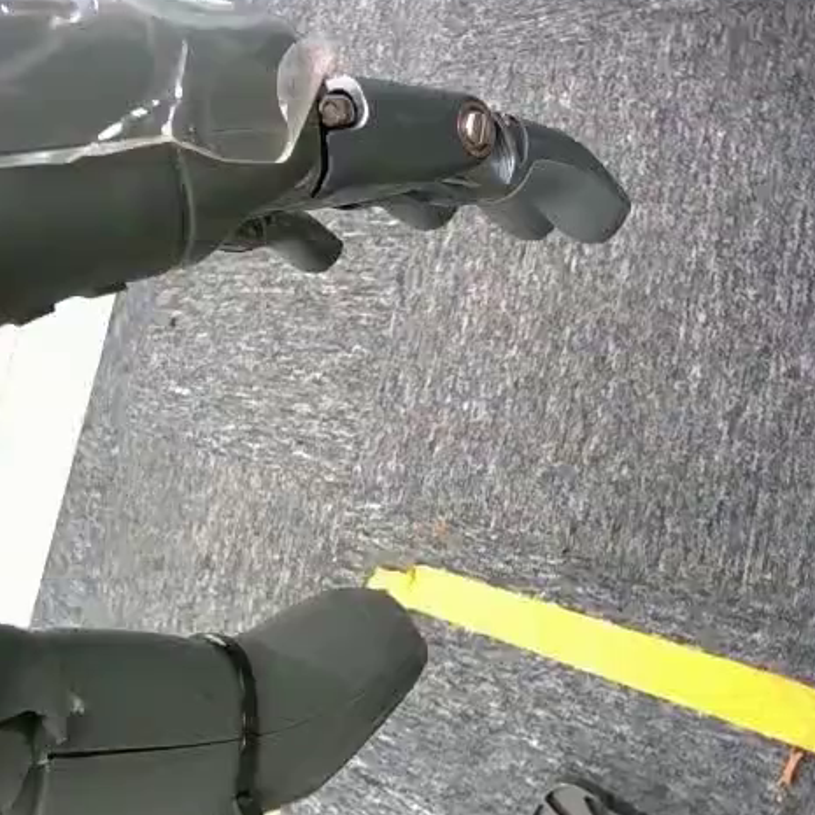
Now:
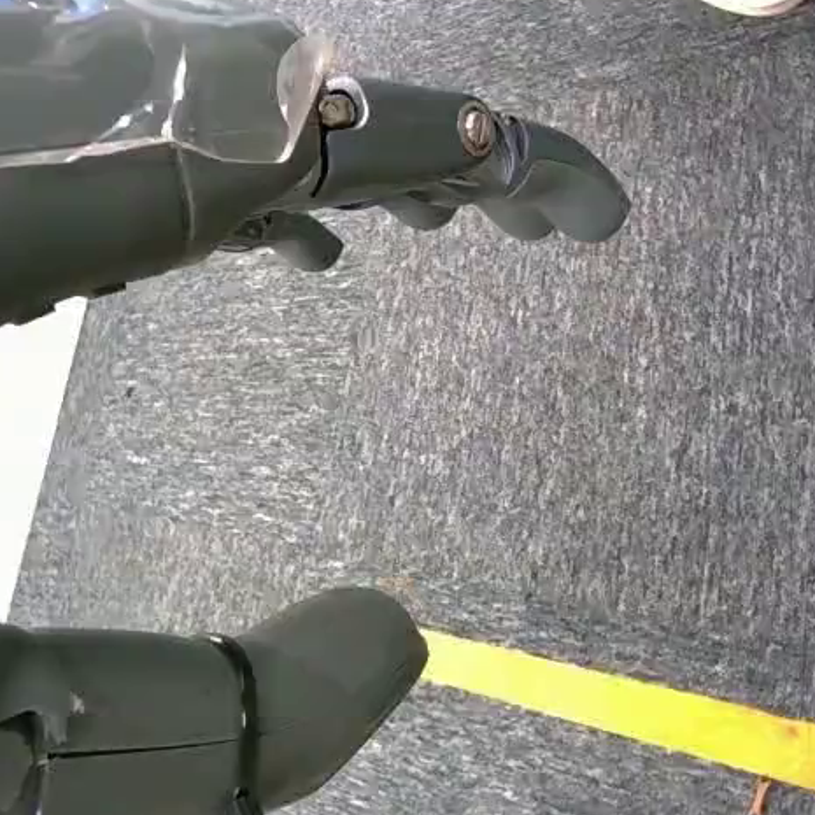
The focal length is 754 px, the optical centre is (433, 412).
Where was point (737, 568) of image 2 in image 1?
[785, 537]
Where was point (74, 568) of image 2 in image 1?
[116, 493]
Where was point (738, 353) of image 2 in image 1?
[804, 313]
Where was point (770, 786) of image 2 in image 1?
[802, 756]
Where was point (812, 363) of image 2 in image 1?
out of view
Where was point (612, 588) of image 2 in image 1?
[653, 548]
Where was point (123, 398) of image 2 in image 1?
[167, 328]
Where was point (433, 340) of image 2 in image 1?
[482, 284]
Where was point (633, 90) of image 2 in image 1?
[711, 23]
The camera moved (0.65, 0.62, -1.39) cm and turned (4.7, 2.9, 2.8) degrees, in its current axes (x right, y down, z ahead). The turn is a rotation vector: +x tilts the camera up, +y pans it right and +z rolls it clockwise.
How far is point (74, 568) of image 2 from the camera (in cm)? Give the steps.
Same point in image 1: (116, 493)
Lens distortion: small
Without the rotation = (116, 493) rotated by (-4.7, -2.9, -2.8) degrees = (72, 576)
Parallax in y = 576 - 568 = 8 px, too small to triangulate
Depth ≈ 102.2 cm
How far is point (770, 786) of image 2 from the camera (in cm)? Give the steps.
Same point in image 1: (802, 756)
Lens distortion: small
Without the rotation = (802, 756) rotated by (-4.7, -2.9, -2.8) degrees = (788, 806)
Parallax in y = 806 - 786 = 20 px
Pixels from centre = 806 - 412 = 394 px
Depth = (focal length × move down - pixels from centre × move ahead) / parallax = (754 × 0.62 - 394 × (-1.39)) / 20 = (467.48 - (-547.66)) / 20 = 1015.14 / 20 = 50.8 cm
